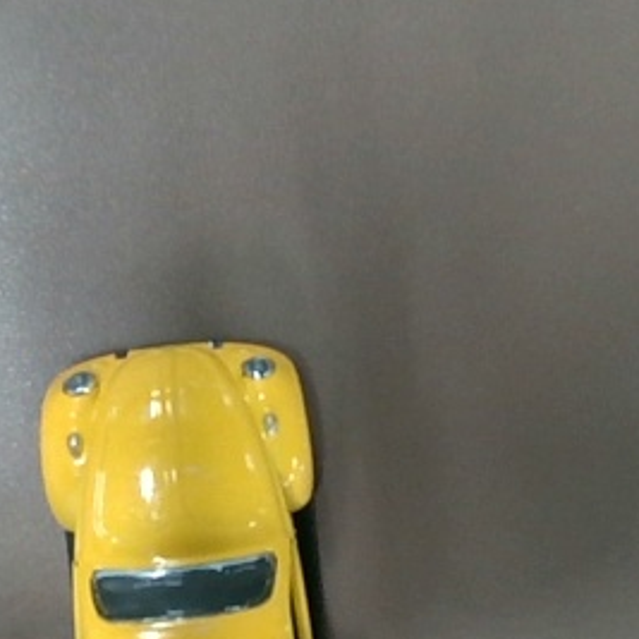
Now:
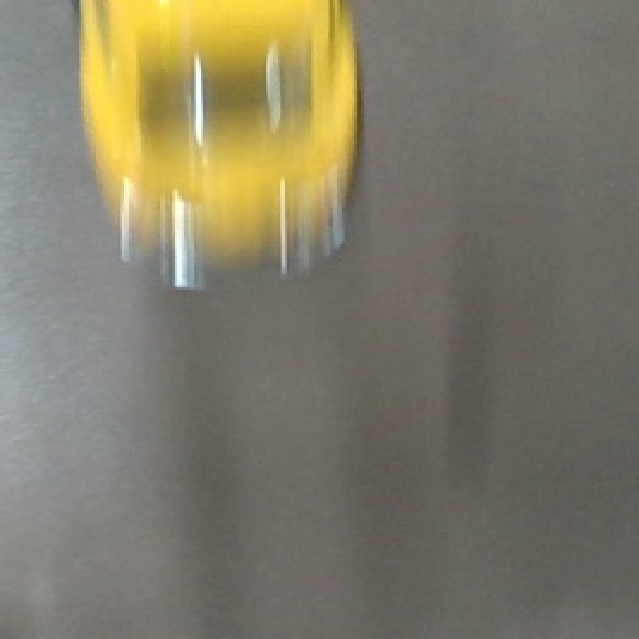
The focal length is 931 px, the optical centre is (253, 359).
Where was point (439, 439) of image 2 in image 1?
out of view
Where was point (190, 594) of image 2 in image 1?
out of view
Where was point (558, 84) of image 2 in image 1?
out of view
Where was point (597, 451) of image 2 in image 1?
out of view
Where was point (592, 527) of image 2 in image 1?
out of view
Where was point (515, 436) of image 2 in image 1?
out of view
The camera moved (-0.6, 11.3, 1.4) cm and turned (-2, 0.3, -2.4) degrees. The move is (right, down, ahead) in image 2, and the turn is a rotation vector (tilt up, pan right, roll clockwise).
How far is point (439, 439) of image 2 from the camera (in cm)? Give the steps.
Same point in image 1: out of view, so can't triangulate
Depth by eye: about 18.1 cm
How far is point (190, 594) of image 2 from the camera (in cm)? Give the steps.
Same point in image 1: out of view, so can't triangulate
Depth by eye: about 17.9 cm
